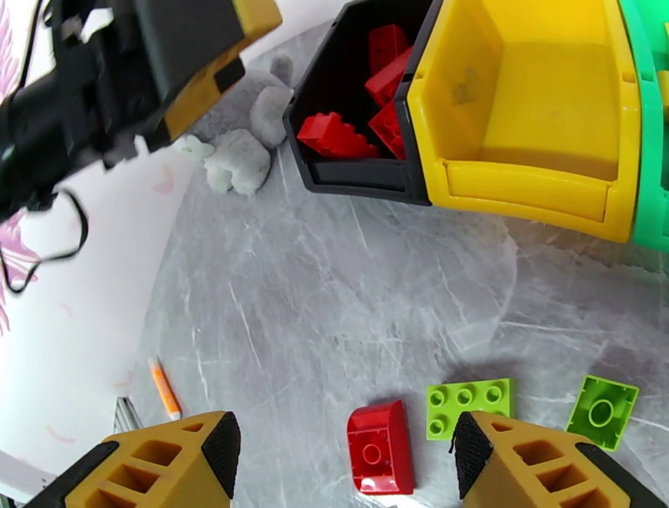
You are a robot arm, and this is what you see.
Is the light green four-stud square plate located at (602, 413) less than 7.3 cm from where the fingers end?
No
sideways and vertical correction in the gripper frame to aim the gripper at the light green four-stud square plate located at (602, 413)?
Right 11.7 cm and down 3.3 cm
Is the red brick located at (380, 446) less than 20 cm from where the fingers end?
Yes
